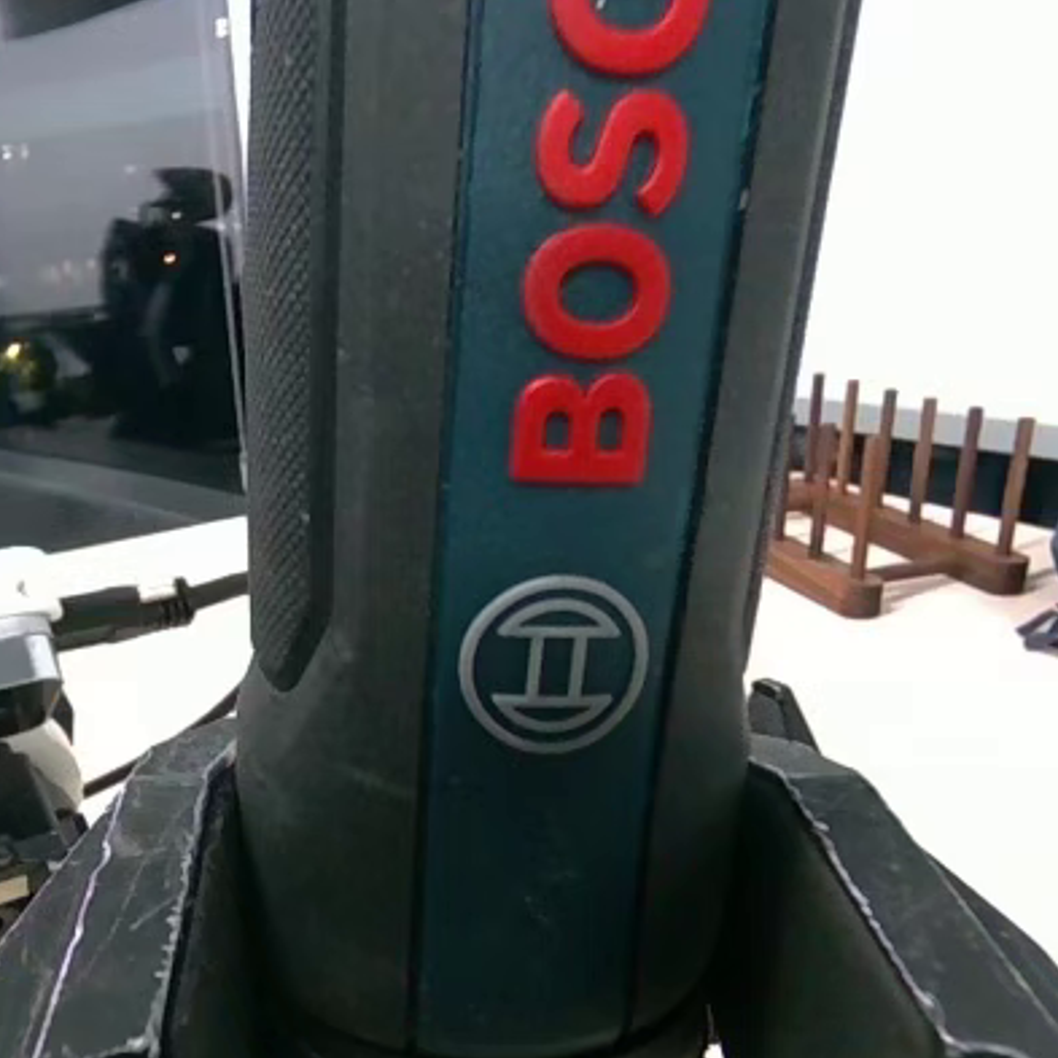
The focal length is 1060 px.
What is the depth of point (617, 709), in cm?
6.4
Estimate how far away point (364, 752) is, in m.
0.065
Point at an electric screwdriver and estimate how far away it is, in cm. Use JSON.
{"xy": [537, 205], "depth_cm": 5.7}
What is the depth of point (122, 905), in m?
0.065
